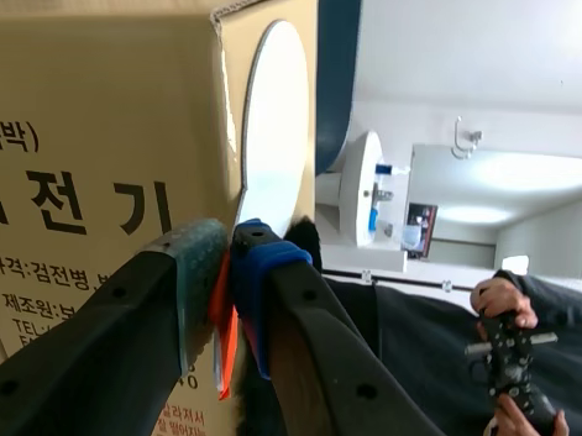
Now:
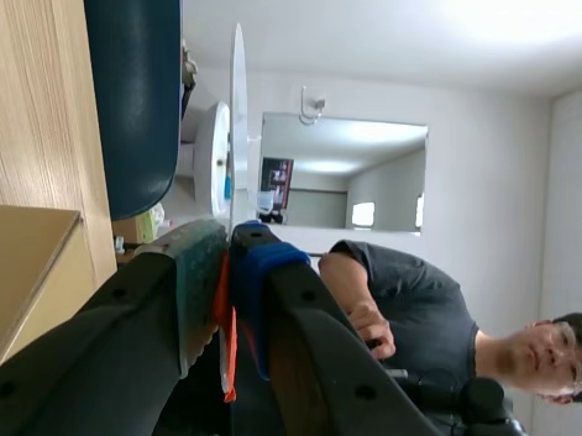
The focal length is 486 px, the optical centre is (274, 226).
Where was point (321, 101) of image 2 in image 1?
[478, 133]
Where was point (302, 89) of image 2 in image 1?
[456, 120]
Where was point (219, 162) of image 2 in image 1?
[365, 193]
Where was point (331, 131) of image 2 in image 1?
[486, 170]
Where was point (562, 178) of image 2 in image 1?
out of view
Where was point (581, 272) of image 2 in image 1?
out of view
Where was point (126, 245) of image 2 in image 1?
hidden
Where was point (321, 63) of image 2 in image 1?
[480, 92]
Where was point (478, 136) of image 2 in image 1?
out of view
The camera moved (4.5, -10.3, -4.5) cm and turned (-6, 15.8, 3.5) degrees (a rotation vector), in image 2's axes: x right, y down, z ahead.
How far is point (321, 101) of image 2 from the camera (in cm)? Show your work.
Match in image 1: (478, 133)
Lens distortion: small
Corrected for the turn = (478, 133) rotated by (6, -15.8, -3.5) degrees = (329, 79)
Shift in y = 79 - 101 = -22 px
Pixels from centre = 79 - 226 = -147 px
Depth = (focal length × move down - pixels from centre × move ahead) / shift = (486 × (-10.3) - (-147) × (-4.5)) / (-22) = (-5005.8 - 661.5) / (-22) = -5667.3 / (-22) = 257.6 cm
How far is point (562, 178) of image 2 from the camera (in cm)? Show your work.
Match in image 1: out of view, so can't triangulate
Depth ≈ 245.5 cm
